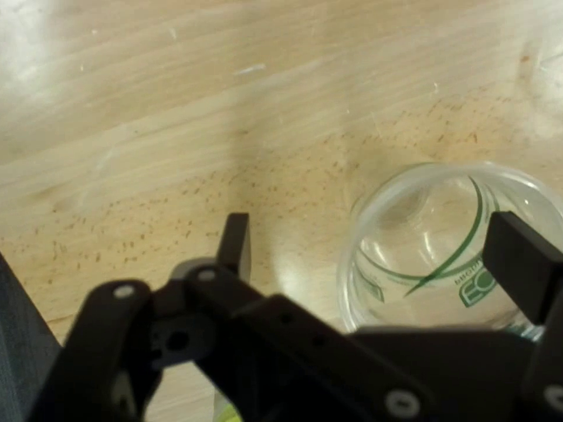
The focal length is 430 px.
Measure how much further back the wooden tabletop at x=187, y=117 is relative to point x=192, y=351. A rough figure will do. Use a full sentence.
From the viewpoint, the wooden tabletop at x=187, y=117 is farther than point x=192, y=351 by approximately 137 millimetres.
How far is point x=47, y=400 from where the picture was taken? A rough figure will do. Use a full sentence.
Judging by eye, point x=47, y=400 is 76 millimetres from the camera.
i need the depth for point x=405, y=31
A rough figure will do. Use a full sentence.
The z-distance from the camera to point x=405, y=31 is 230 millimetres.
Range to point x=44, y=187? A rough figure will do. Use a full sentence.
Measured from the camera, point x=44, y=187 is 264 millimetres away.
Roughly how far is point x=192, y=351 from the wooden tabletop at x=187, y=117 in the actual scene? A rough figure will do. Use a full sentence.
The Euclidean distance from point x=192, y=351 to the wooden tabletop at x=187, y=117 measures 166 millimetres.
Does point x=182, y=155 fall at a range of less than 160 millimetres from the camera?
Nope
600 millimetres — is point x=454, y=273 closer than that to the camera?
Yep
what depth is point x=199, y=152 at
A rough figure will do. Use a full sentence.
Measured from the camera, point x=199, y=152 is 254 millimetres away.
